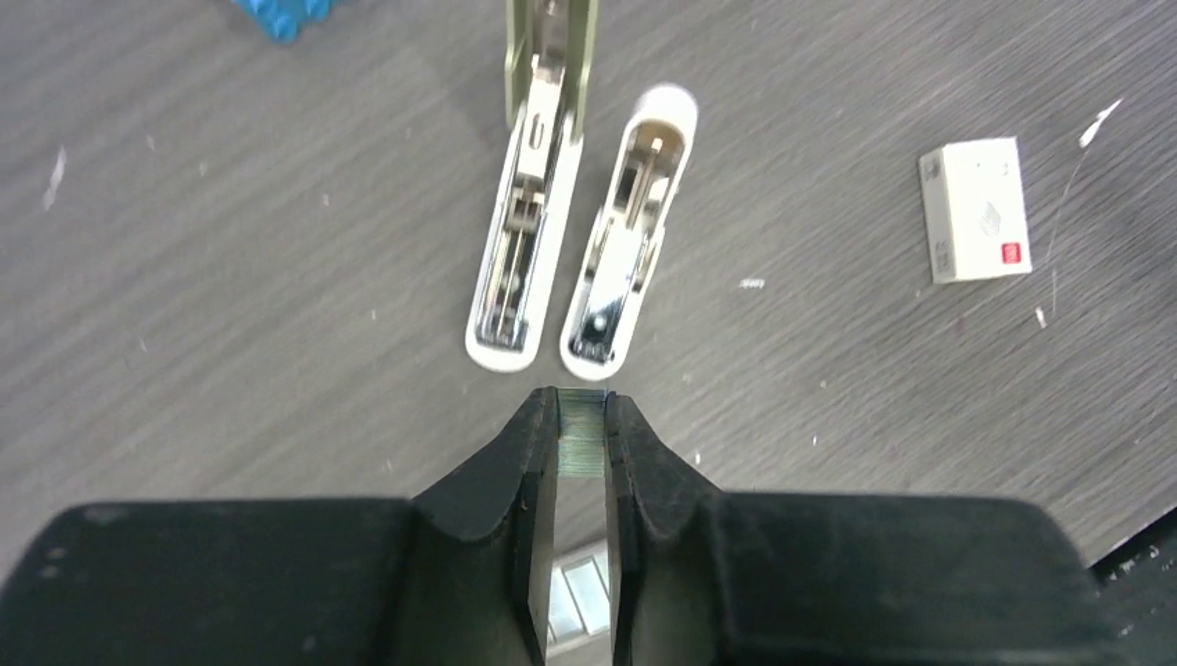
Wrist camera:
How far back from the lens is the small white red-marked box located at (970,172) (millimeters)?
237 mm from the camera.
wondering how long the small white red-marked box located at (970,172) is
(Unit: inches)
Approximately 2.2 in.
